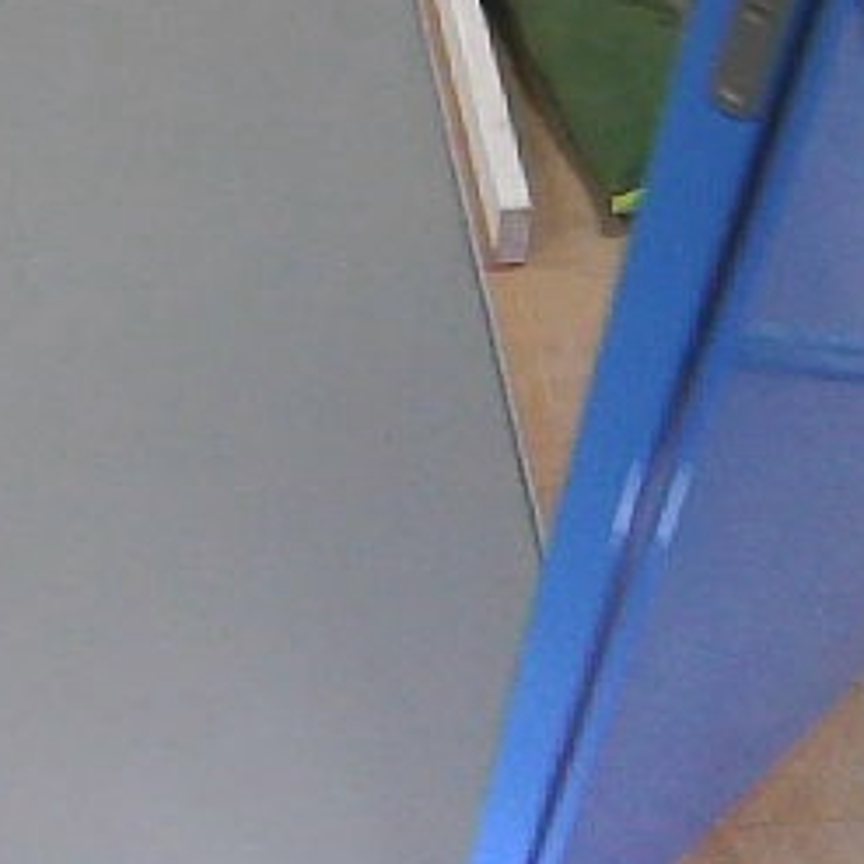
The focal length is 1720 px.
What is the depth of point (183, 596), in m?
1.546
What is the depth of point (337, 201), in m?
1.866
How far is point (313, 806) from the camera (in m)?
1.412
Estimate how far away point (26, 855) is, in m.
1.383
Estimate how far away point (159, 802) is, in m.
1.411
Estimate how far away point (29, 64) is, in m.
2.013
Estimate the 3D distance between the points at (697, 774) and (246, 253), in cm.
72.4
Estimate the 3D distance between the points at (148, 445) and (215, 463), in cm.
6.7
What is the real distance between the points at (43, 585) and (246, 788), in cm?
27.9
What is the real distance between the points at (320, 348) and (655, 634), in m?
0.825
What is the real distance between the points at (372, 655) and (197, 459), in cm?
26.9
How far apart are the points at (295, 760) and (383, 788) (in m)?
0.077
